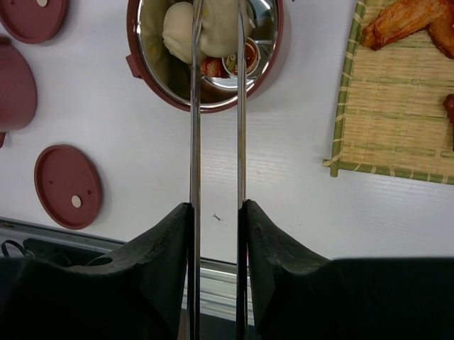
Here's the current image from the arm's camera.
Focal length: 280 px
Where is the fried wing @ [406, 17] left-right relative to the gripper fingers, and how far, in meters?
It comes to 0.162 m right.
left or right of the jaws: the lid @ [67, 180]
left
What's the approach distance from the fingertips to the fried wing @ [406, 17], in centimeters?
17.8 cm along the approach axis.
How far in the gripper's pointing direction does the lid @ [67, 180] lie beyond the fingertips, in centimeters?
Approximately 20.8 cm.
